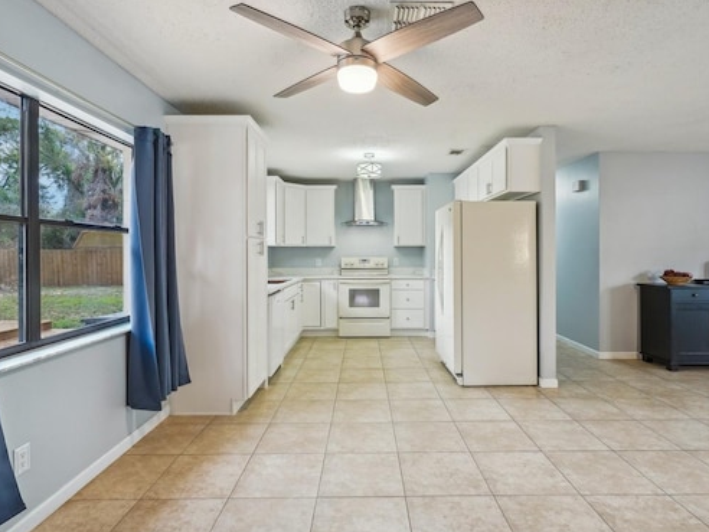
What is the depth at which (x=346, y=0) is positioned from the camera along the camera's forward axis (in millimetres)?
1935

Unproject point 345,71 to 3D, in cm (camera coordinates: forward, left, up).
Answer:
(196, 4, 93)

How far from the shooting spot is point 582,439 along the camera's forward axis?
2.75 m

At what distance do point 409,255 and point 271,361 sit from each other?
3247mm

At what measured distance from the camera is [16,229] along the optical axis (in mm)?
2068

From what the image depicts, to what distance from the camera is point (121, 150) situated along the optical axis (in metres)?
3.03

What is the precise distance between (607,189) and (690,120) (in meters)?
1.30

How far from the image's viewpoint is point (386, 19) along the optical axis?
2.08 m

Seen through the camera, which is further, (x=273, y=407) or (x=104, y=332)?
(x=273, y=407)

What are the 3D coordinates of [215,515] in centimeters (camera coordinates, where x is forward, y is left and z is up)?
(206, 66, -119)

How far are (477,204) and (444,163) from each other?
169 centimetres

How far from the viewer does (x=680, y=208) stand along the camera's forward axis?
187 inches

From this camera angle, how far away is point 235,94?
123 inches

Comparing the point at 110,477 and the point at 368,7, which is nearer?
the point at 368,7

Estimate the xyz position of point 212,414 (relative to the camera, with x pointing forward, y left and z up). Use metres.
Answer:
(3.36, 1.11, -1.16)

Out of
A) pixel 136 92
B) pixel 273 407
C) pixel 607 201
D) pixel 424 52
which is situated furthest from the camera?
pixel 607 201

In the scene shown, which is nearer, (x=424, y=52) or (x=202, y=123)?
(x=424, y=52)

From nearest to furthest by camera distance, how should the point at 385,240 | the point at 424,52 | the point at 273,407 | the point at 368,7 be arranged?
1. the point at 368,7
2. the point at 424,52
3. the point at 273,407
4. the point at 385,240

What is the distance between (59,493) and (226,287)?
5.07 ft

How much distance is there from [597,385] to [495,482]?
7.30 feet

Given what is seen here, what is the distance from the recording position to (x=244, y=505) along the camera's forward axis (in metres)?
2.13

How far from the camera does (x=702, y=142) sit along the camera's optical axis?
4233 millimetres

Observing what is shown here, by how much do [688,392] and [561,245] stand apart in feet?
8.37
